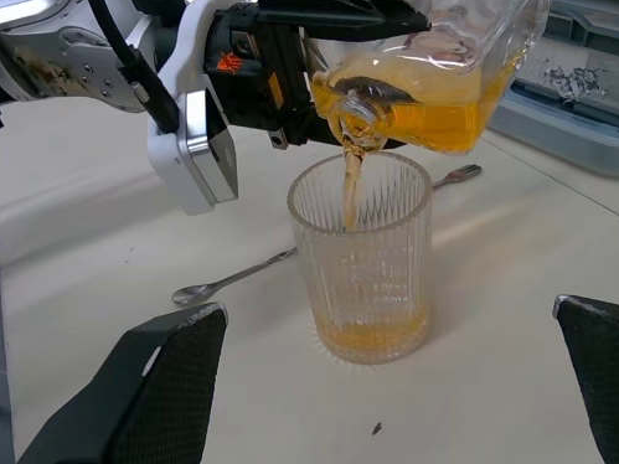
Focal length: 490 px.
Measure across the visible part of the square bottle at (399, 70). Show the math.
Actual span ≈ 8.8 cm
Endpoints: (320, 70), (516, 70)
Apparent span = 516 − 320 = 196 px
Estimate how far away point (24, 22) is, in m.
0.25
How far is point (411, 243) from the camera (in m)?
0.22
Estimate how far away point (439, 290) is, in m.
0.31
